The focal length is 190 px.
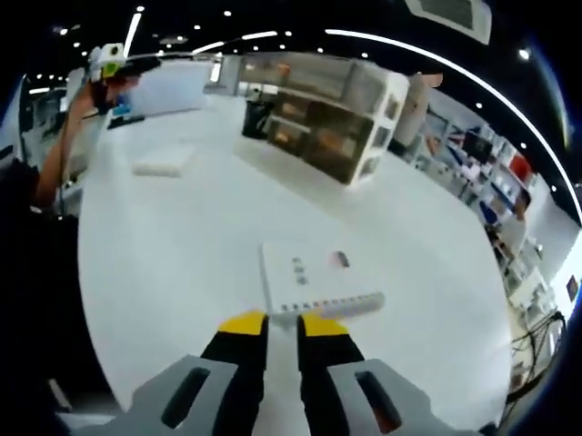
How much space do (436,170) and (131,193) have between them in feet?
9.039

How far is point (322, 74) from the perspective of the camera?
0.573 feet

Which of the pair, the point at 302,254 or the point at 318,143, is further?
the point at 318,143

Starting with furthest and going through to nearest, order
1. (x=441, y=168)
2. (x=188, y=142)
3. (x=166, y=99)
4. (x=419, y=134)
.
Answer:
(x=441, y=168), (x=419, y=134), (x=166, y=99), (x=188, y=142)

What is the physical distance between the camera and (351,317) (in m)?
0.147

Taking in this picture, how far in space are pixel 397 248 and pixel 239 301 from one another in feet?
0.711

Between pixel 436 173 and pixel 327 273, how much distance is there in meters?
2.603

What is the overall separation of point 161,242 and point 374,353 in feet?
0.719

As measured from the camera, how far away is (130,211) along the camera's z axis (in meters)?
0.178

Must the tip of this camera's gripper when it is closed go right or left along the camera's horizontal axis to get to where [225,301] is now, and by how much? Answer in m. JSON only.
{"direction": "left", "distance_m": 0.059}

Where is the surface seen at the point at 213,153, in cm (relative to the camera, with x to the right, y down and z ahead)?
(-14.2, -13.8, 33.7)

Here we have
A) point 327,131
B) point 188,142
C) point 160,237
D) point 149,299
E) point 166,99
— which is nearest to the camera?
point 149,299

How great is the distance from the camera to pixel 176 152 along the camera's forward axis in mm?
287

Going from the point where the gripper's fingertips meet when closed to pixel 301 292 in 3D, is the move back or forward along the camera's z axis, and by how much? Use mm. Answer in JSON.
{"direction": "forward", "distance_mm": 24}

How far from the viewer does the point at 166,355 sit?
0.090 metres

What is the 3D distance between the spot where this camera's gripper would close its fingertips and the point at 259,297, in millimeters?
38

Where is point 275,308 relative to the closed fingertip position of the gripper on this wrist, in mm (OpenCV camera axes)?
(-19, 8, 9)

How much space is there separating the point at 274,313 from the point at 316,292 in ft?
0.135

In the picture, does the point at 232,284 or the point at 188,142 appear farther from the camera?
the point at 188,142

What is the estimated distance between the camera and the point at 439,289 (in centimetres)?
19.0

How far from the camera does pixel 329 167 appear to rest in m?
0.340

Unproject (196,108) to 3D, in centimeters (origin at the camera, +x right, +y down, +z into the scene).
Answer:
(-41.7, -54.4, 70.8)

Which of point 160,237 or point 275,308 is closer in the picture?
point 275,308

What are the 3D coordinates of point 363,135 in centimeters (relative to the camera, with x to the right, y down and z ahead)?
(12.6, -14.7, 27.4)

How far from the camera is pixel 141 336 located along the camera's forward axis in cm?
9.2

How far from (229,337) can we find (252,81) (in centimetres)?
33.9

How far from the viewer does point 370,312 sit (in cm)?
15.0
